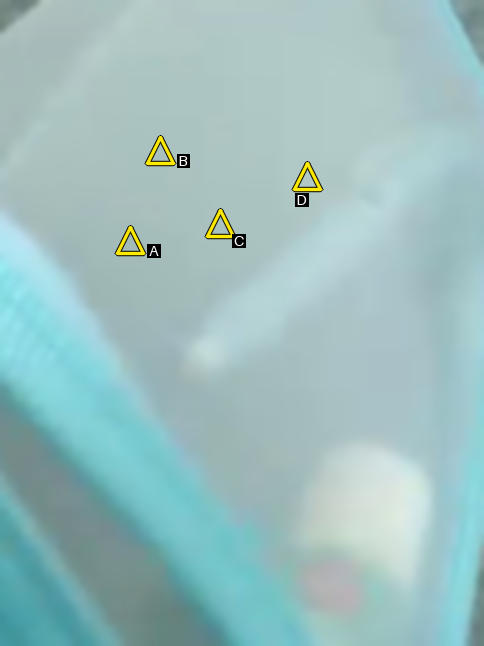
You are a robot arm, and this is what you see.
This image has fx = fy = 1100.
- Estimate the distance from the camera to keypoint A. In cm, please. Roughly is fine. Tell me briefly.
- 21 centimetres from the camera.
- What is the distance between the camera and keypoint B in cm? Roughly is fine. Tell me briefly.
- About 21 centimetres.
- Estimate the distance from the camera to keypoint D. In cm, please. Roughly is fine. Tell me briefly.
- Roughly 24 centimetres.
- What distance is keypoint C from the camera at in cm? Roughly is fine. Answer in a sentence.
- It's 22 centimetres away.
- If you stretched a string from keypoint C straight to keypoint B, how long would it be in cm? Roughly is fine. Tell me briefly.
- Best guess: 2 centimetres.
